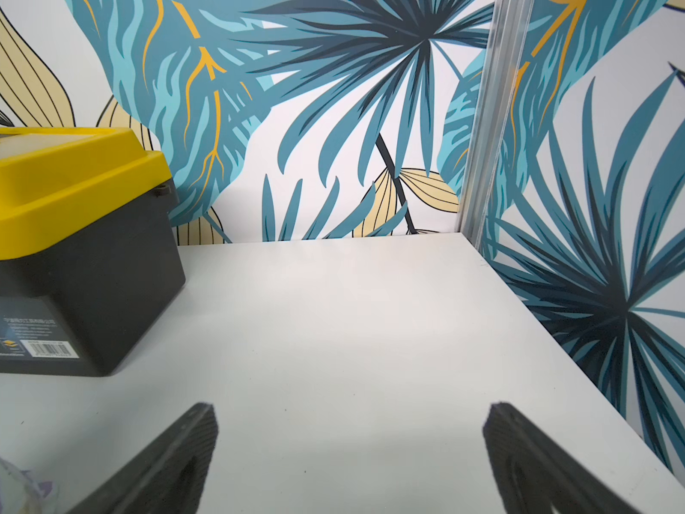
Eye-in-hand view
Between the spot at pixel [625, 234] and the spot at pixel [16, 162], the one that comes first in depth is the spot at pixel [16, 162].
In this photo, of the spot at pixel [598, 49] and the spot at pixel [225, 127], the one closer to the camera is the spot at pixel [598, 49].
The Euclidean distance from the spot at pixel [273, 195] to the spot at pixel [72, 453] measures 36 cm.
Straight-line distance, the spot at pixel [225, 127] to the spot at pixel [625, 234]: 49 cm.
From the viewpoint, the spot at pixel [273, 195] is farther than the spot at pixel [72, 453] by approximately 26 cm.
